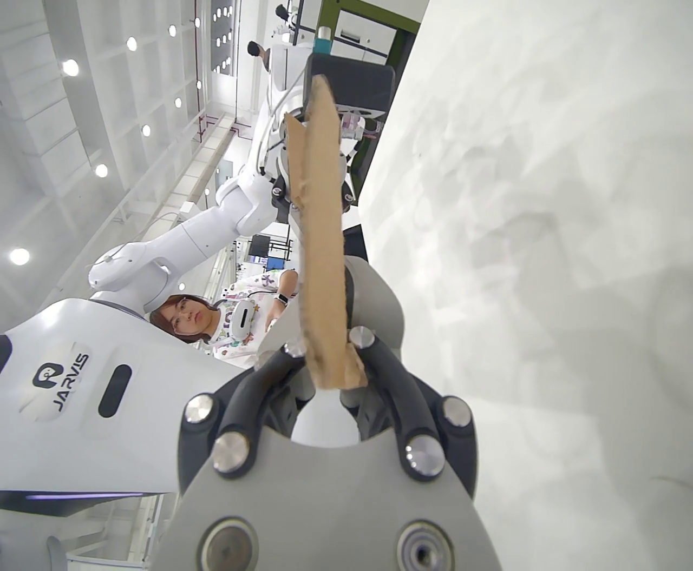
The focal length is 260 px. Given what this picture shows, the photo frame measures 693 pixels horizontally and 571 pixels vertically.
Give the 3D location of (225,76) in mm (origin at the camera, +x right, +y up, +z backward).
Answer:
(-2326, 3762, -4761)

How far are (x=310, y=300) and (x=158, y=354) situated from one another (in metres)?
0.430

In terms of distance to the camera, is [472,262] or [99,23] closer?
[472,262]

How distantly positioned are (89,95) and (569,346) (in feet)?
17.531

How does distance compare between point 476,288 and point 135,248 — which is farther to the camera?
point 135,248

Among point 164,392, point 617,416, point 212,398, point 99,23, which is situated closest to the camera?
point 212,398

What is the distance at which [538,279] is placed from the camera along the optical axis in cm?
19.9

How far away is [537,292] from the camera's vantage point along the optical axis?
7.87 inches

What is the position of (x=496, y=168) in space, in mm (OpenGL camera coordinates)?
(152, 103, -252)

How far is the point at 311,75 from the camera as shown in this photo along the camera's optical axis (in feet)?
0.592

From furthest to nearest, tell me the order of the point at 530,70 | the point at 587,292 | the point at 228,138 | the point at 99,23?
the point at 228,138
the point at 99,23
the point at 530,70
the point at 587,292

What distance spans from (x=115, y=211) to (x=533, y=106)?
213.82 inches

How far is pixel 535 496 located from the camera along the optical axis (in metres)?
0.174

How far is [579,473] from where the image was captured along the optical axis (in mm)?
149

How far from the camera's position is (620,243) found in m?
0.147

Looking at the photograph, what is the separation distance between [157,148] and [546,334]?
6.040m

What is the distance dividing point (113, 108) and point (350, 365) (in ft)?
17.804

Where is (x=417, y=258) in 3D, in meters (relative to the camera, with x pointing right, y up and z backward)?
(0.108, 0.019, -0.386)

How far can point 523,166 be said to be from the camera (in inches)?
8.74

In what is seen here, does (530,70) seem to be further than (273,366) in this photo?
Yes

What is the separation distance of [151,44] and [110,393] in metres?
5.777

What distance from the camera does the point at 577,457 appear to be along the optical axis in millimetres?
153

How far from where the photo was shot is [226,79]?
4.796 metres
